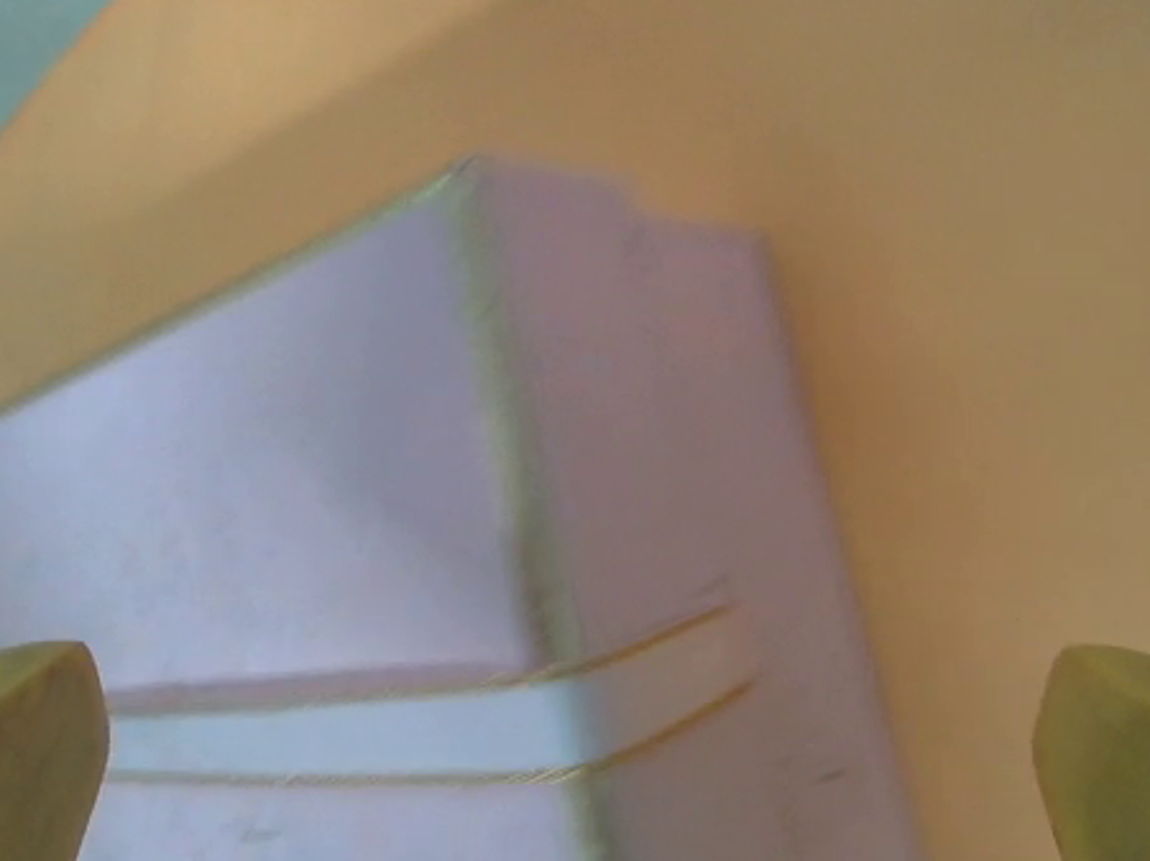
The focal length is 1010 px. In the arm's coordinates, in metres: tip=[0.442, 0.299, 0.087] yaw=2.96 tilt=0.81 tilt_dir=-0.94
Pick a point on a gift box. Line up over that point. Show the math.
Gift box: pixel (435, 545)
Spot straight below the gripper: (588, 684)
Gap right in the picture ≈ -0.017 m
Gap up in the picture ≈ 0.012 m
Picture right, in the arm's axes = (cos(yaw), sin(yaw)) = (cos(2.96), sin(2.96)) = (-0.984, 0.181)
Picture up, in the arm's axes = (-sin(yaw), cos(yaw)) = (-0.181, -0.984)
Move = gap right * picture right + gap up * picture up = -0.017 * (-0.984, 0.181) + 0.012 * (-0.181, -0.984) = (0.015, -0.015) m
New position = tip + move = (0.442, 0.299) + (0.015, -0.015) = (0.457, 0.284) m
Distance to move = sqrt(0.015^2 + (-0.015)^2) = 0.021 m
Lined up to begin with (within 0.02 m)? 0.021 >= 0.02, so no
